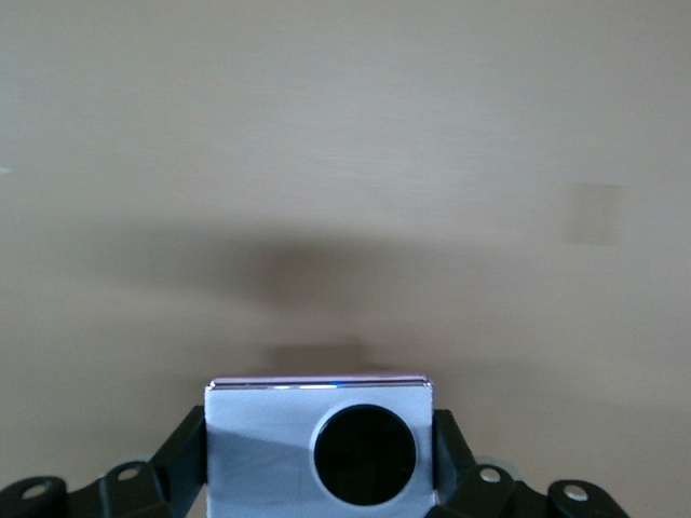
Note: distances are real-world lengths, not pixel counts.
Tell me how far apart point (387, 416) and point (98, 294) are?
0.15 metres

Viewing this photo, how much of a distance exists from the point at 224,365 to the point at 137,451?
6.5cm

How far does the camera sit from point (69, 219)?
7.69 inches

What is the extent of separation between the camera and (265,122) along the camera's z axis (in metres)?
0.19

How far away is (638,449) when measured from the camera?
0.716ft

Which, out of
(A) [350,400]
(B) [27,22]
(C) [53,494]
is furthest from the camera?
(B) [27,22]

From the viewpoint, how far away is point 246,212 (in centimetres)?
19.7

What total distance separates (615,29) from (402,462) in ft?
0.68

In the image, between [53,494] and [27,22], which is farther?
[27,22]

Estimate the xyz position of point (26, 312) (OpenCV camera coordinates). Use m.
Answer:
(-0.156, 0.024, 0.201)

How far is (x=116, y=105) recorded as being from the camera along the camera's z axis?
0.618 ft

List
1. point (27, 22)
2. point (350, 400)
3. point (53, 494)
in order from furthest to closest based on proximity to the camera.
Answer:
point (27, 22)
point (350, 400)
point (53, 494)

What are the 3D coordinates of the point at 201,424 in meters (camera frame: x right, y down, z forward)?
(-0.049, 0.053, 0.138)

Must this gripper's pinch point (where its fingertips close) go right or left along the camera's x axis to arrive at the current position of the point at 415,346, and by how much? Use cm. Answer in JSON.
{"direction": "right", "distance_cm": 4.3}

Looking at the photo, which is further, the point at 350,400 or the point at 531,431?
the point at 531,431

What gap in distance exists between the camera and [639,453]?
21.8cm

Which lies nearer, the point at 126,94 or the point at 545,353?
the point at 126,94

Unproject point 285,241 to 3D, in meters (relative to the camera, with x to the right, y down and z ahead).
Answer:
(-0.030, -0.011, 0.199)

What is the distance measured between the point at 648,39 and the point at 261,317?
0.723 feet

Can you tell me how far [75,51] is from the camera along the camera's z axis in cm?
18.5

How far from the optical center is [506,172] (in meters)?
0.20

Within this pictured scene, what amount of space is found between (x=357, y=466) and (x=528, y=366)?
0.397ft

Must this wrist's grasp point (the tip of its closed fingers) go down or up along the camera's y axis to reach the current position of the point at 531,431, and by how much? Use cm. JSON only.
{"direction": "down", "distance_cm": 2.5}

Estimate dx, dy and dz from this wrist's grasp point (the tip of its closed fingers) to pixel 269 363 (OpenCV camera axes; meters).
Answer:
(-0.029, -0.013, 0.043)

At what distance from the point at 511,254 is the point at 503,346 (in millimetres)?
47

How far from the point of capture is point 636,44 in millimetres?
189

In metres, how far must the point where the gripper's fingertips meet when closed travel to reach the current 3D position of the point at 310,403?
0.04
